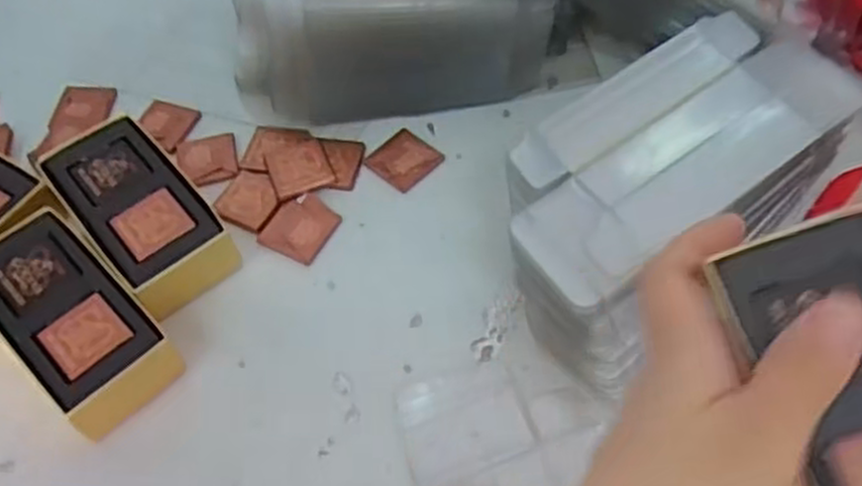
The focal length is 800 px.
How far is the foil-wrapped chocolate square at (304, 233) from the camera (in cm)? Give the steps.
Edges: (315, 193), (270, 249)
Actual size ≈ 3.9 cm
Size in the image = √((315 − 270)² + (249 − 193)²) = 72 px
Distance from the camera = focal length × actual size / size in the image = 800 × 3.9 / 72 = 43.3 cm
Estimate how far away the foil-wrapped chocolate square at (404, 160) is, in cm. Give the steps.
Edges: (363, 164), (444, 157)
Actual size ≈ 4.6 cm
Size in the image = √((444 − 363)² + (164 − 157)²) = 81 px
Distance from the camera = focal length × actual size / size in the image = 800 × 4.6 / 81 = 45.4 cm
